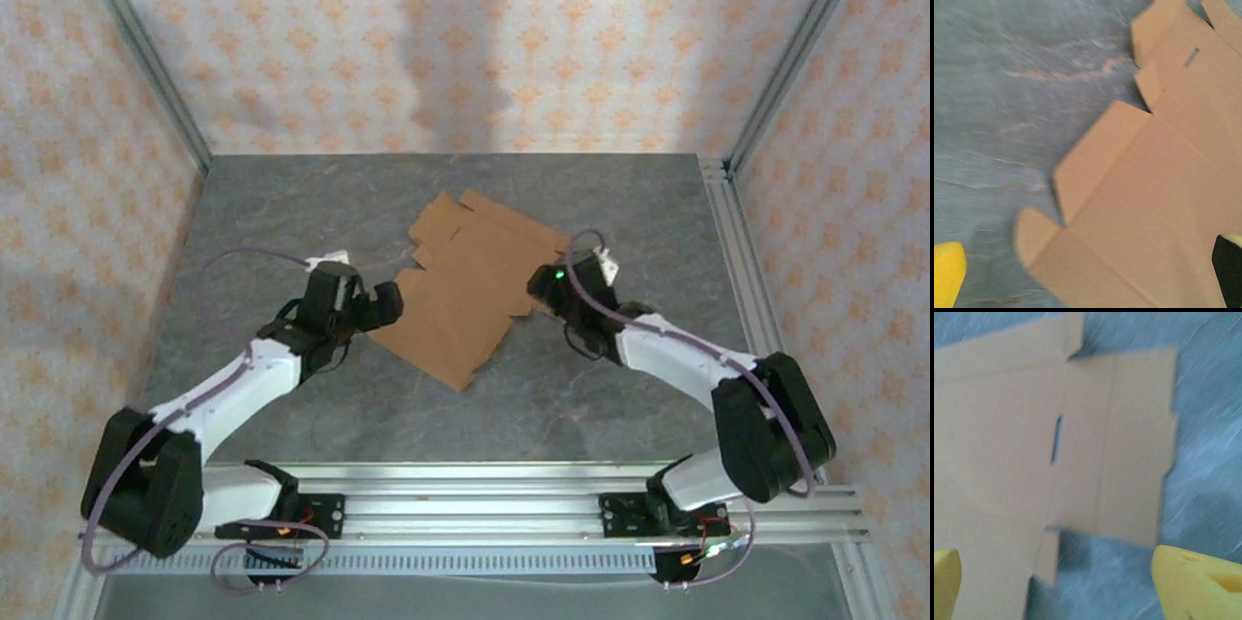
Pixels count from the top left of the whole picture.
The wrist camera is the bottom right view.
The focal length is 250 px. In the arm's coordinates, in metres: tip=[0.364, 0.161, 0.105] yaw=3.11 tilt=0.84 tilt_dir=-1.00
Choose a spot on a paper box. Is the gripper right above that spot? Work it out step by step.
Paper box: pixel (1013, 441)
Spot straight below the gripper: (1127, 539)
Error right in the picture ≈ -0.100 m
Error up in the picture ≈ 0.084 m
Picture right, in the arm's axes = (cos(yaw), sin(yaw)) = (cos(3.11), sin(3.11)) = (-1.000, 0.032)
Picture up, in the arm's axes = (-sin(yaw), cos(yaw)) = (-0.032, -1.000)
Move = error right × picture right + error up × picture up = -0.100 × (-1.000, 0.032) + 0.084 × (-0.032, -1.000) = (0.097, -0.087) m
Goal = tip + move = (0.364, 0.161) + (0.097, -0.087) = (0.461, 0.074) m
Distance to move = √(0.097² + (-0.087)²) = 0.130 m
Lined up (within 0.02 m)? 0.130 ≥ 0.02, so no
